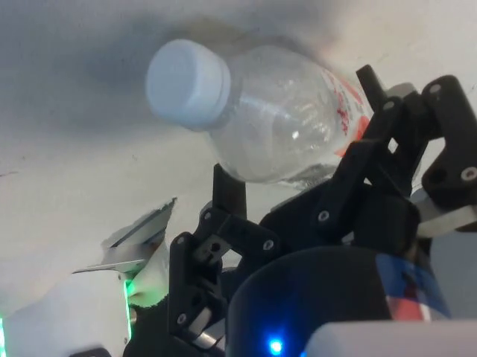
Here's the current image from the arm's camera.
[request] Teleop here, how wide is the white cap so I can set the jaws? I need it in m.
[reply] 0.033 m
[request] Looking at this photo, what's the depth of the bottle? I need it in m.
[reply] 0.197 m
[request] Please estimate how far the bottle at x=280, y=119 lies from the white cap at x=188, y=79. I need it in m.
[reply] 0.048 m
[request] What's the camera depth reading for the white cap? I need it in m.
[reply] 0.168 m
